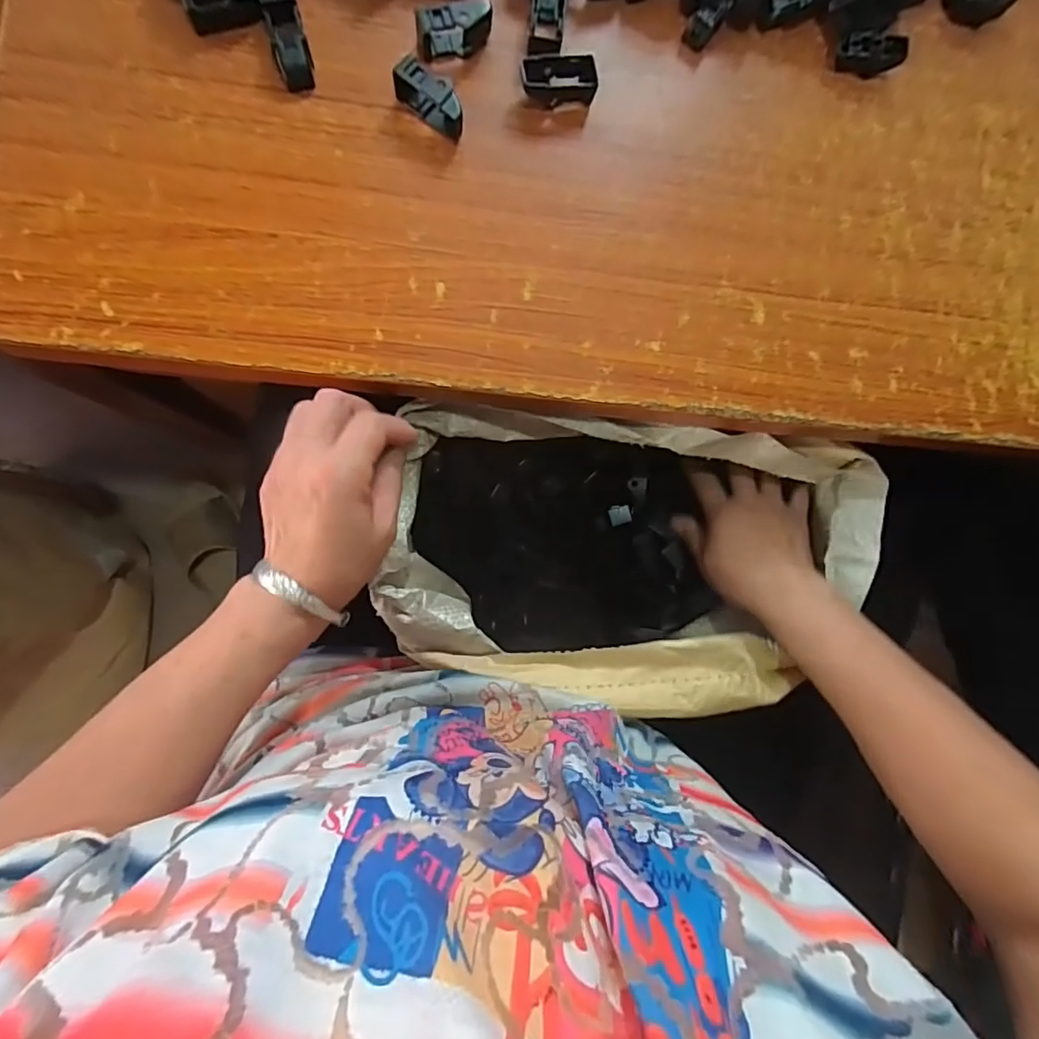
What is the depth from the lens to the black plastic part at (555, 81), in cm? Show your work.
Edges: (521, 81), (598, 81)
Actual span across the line of sight: about 5.0 cm
Span in the image = 598 - 521 = 77 px
Focal length: about 560 px
Depth = focal length * actual span / span in the image = 560 * 5.0 / 77 = 36.4 cm
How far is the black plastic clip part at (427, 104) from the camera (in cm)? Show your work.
Edges: (392, 70), (462, 128)
Actual span across the line of sight: about 5.8 cm
Span in the image = sqrt((462 - 392)^2 + (128 - 70)^2) = 91 px
Depth = focal length * actual span / span in the image = 560 * 5.8 / 91 = 35.7 cm
